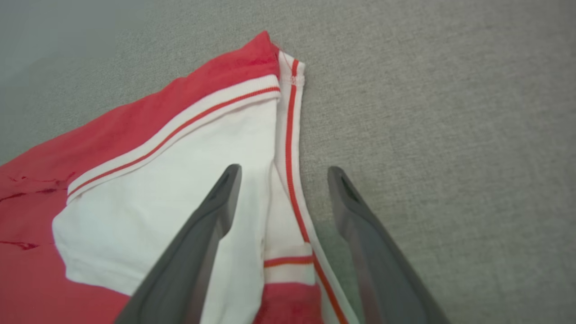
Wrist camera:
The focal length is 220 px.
depth of the point at (318, 56)
Give it in cm. Reply in plain English.
The point at (318, 56) appears at a camera distance of 14.6 centimeters.
From this vantage point, how far off is the point at (305, 87) in cm? Reply in plain English.
From where the picture was taken, the point at (305, 87) is about 14.0 centimeters away.
Tell me if the point at (453, 278) is farther away than the point at (264, 66).
no
Which is farther away in this picture, the point at (288, 89) or the point at (512, 222)? Reply in plain English.
In terms of distance to the camera, between the point at (288, 89) and the point at (512, 222) the larger belongs to the point at (288, 89).
Quick one: depth of the point at (274, 116) in cm? Reply in plain English.
By my estimate, the point at (274, 116) is 12.8 centimeters from the camera.
If I drew a straight line from the point at (512, 222) to the point at (264, 66), how long would it be in cm? Reply in plain English.
A straight line from the point at (512, 222) to the point at (264, 66) would be 14.8 centimeters long.
